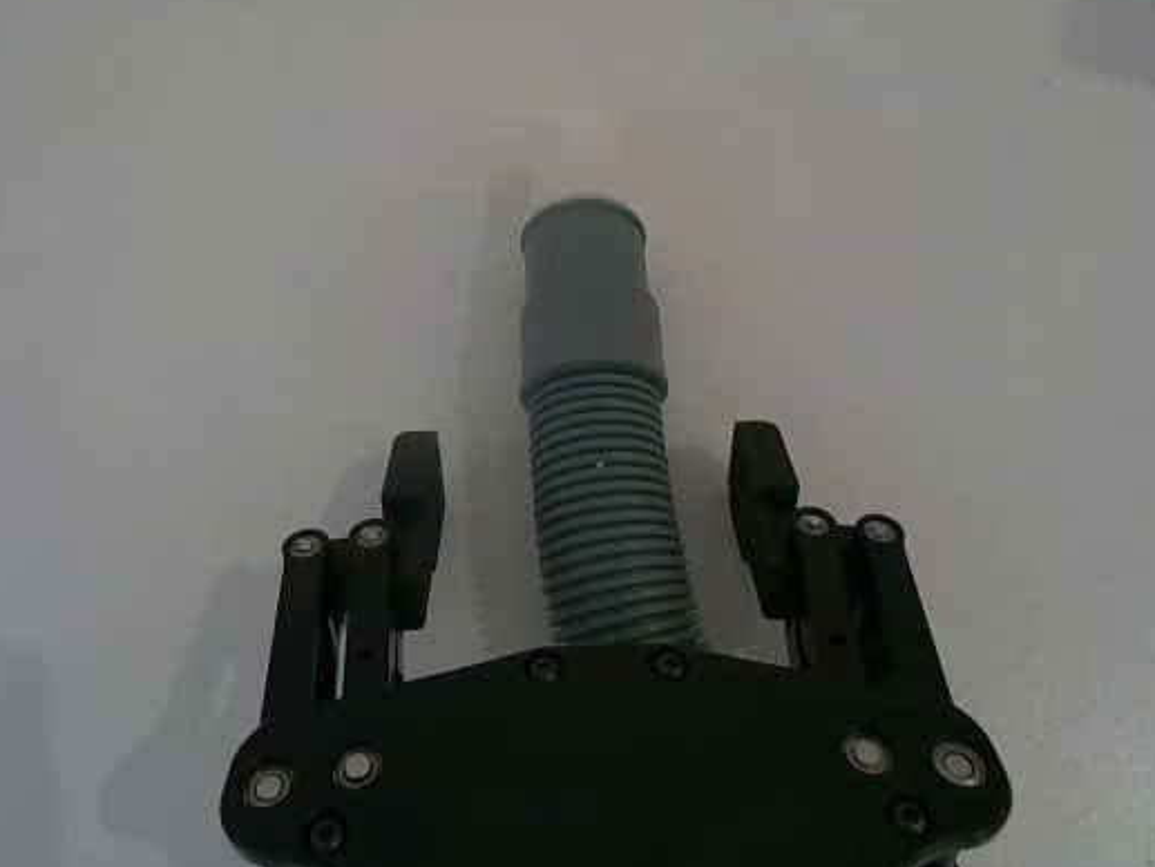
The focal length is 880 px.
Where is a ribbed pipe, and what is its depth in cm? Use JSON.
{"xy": [608, 537], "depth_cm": 15.0}
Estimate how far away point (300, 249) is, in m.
0.210
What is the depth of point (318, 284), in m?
0.205
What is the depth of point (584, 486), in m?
0.154
